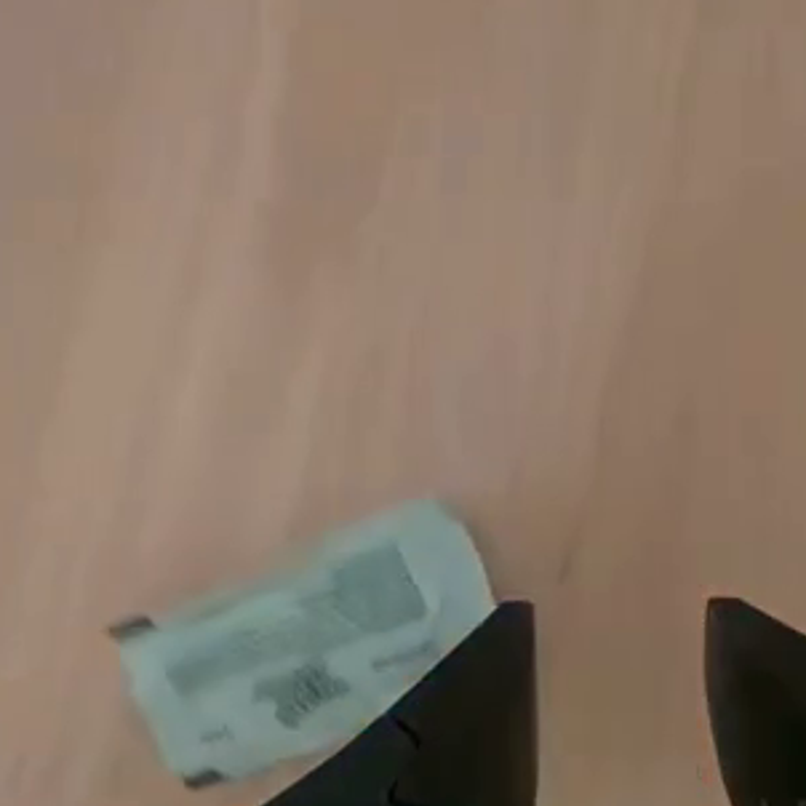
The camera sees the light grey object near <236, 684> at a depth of 13.7 centimeters.
